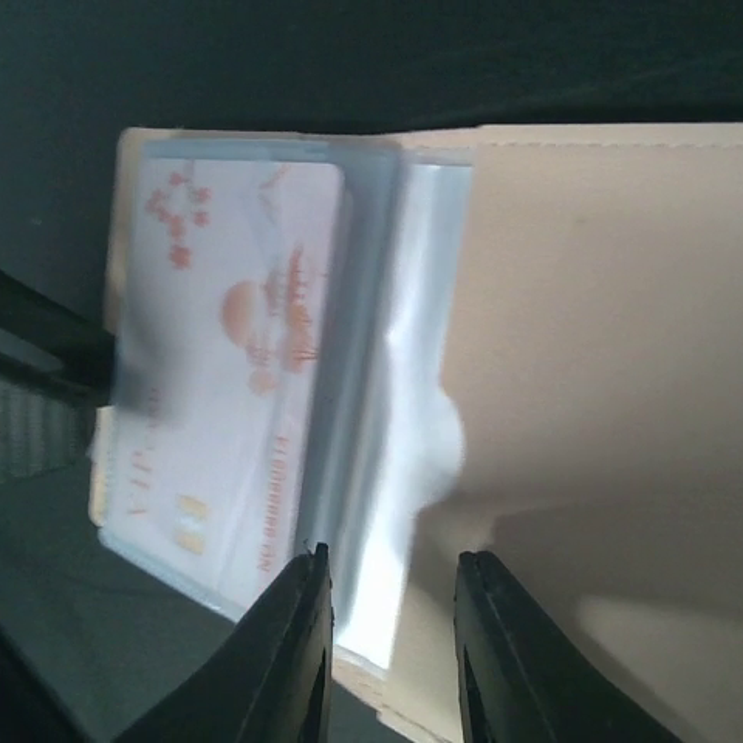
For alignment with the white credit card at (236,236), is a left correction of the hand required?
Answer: Yes
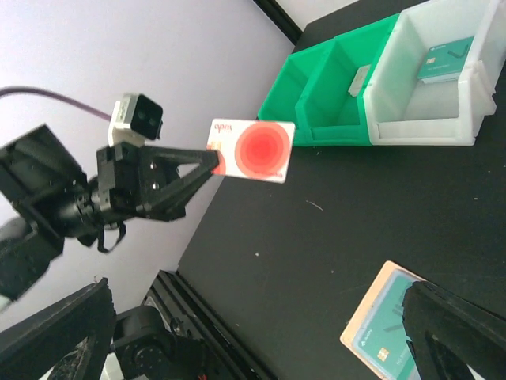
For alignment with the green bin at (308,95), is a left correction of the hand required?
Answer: No
